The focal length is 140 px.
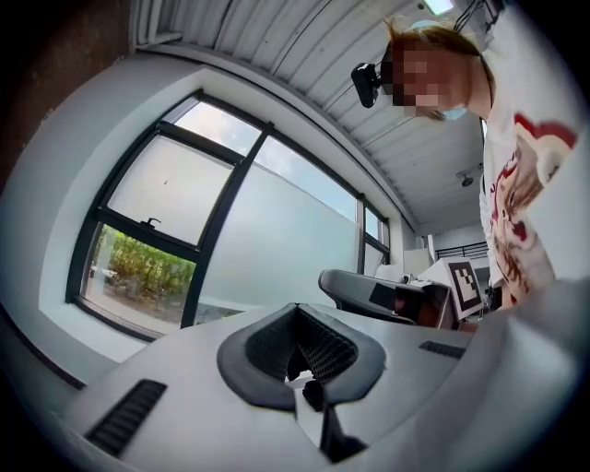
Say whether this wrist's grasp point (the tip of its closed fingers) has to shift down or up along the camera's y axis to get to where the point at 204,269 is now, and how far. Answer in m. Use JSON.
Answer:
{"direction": "down", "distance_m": 0.184}

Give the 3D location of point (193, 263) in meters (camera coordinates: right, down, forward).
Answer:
(-0.701, 0.210, 0.820)

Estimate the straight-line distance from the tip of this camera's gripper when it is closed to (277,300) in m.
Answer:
1.155

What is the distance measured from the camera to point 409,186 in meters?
2.077

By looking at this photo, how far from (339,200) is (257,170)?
119.1 cm

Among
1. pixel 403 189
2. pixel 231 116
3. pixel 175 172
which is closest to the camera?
pixel 175 172

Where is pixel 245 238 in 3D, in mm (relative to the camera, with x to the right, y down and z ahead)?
(-398, 46, 1081)

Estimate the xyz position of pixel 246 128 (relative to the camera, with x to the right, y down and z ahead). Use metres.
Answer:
(-0.533, -1.141, 1.272)

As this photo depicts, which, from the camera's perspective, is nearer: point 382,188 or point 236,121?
point 236,121

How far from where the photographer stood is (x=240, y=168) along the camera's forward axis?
106.6cm

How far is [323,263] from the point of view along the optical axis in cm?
148.8

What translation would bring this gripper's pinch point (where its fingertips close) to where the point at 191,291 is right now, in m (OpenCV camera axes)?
(-0.652, 0.314, 0.598)

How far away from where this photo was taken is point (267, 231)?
1.200 metres

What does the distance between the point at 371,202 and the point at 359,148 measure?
3.486 ft

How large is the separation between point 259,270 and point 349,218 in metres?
1.479

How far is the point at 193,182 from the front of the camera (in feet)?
2.936

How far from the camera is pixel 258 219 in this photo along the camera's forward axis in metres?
1.174

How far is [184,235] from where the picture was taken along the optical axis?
80.7cm

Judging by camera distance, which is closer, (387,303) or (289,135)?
(387,303)

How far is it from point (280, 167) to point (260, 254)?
0.952m

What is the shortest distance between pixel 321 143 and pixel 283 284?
1.642 metres

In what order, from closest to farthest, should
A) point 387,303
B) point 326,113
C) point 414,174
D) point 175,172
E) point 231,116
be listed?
point 387,303 → point 175,172 → point 231,116 → point 326,113 → point 414,174

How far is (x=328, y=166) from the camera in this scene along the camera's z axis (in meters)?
1.832

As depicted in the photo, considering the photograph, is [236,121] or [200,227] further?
[236,121]

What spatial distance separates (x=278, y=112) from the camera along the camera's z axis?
1223 mm

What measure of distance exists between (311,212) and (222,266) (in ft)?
3.411

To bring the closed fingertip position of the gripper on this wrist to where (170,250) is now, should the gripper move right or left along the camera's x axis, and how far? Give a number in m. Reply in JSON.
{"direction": "left", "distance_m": 0.813}
